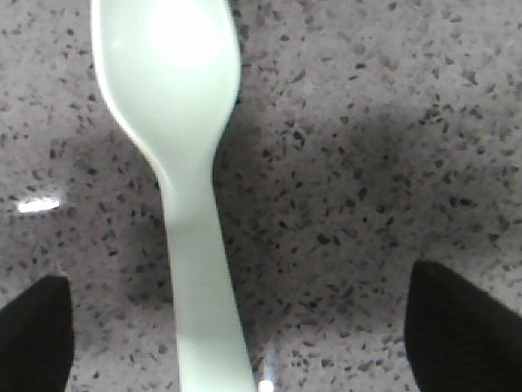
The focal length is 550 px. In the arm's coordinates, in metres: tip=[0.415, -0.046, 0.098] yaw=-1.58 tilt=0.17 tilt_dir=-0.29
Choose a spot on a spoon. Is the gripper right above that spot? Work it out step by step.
Spoon: at (164, 37)
Where the gripper would land: (232, 265)
Error right in the picture ≈ -0.017 m
Error up in the picture ≈ 0.057 m
Picture right, in the arm's axes = (cos(yaw), sin(yaw)) = (cos(-1.58), sin(-1.58)) = (-0.009, -1.000)
Picture up, in the arm's axes = (-sin(yaw), cos(yaw)) = (1.000, -0.009)
Move = error right × picture right + error up × picture up = -0.017 × (-0.009, -1.000) + 0.057 × (1.000, -0.009) = (0.057, 0.016) m
Target = tip + move = (0.415, -0.046) + (0.057, 0.016) = (0.472, -0.030) m
Length of the move = √(0.057² + 0.016²) = 0.059 m
Lined up (within 0.02 m)? 0.059 ≥ 0.02, so no
